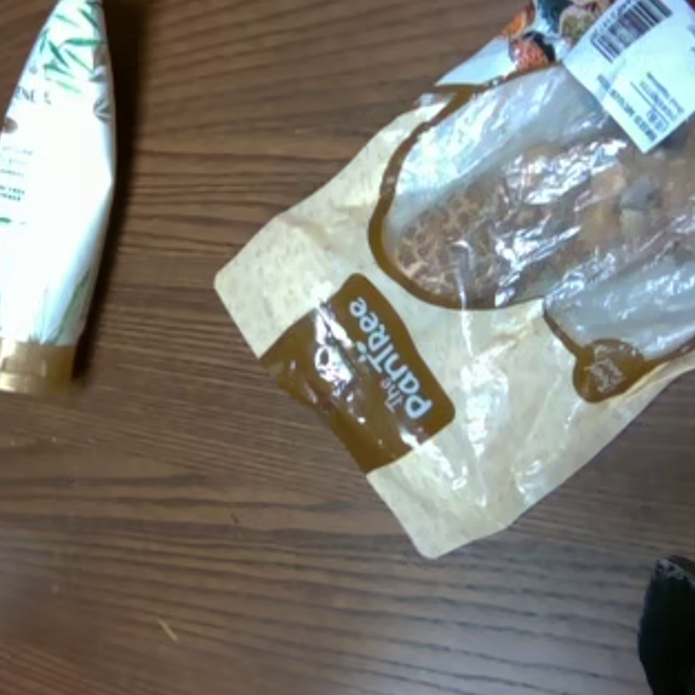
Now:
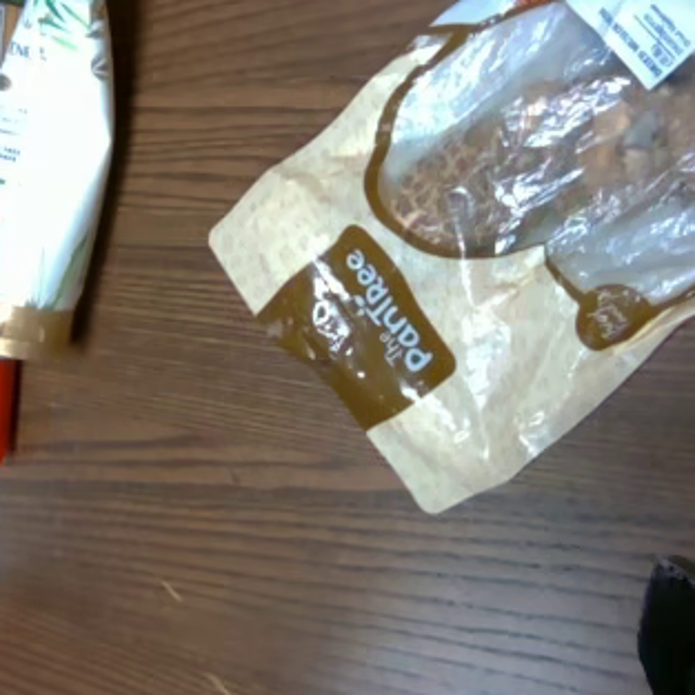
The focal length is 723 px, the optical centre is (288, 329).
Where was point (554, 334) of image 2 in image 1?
[551, 385]
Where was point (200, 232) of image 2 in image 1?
[206, 274]
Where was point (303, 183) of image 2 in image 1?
[308, 231]
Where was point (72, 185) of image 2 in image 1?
[81, 225]
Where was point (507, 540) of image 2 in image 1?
[503, 587]
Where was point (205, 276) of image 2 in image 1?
[209, 318]
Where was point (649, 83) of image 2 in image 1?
[644, 146]
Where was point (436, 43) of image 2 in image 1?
[440, 101]
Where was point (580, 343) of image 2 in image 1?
[577, 395]
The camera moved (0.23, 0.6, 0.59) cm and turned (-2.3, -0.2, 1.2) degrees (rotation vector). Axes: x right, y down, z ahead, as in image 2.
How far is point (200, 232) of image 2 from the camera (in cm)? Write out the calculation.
In image 1: (206, 274)
Lens distortion: small
Corrected for the turn = (206, 274) rotated by (2.3, 0.2, -1.2) degrees = (207, 246)
Shift in y = 246 - 232 = 14 px
Pixels from centre = 246 - 329 = -83 px
Depth = (focal length × move down - pixels from centre × move ahead) / shift = (723 × 0.6 - (-83) × 0.59) / 14 = (433.8 - (-48.97)) / 14 = 482.77 / 14 = 34.5 cm
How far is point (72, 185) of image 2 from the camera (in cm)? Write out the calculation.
In image 1: (81, 225)
Lens distortion: small
Corrected for the turn = (81, 225) rotated by (2.3, 0.2, -1.2) degrees = (80, 200)
Shift in y = 200 - 185 = 15 px
Pixels from centre = 200 - 329 = -129 px
Depth = (focal length × move down - pixels from centre × move ahead) / shift = (723 × 0.6 - (-129) × 0.59) / 15 = (433.8 - (-76.11)) / 15 = 509.91 / 15 = 34.0 cm
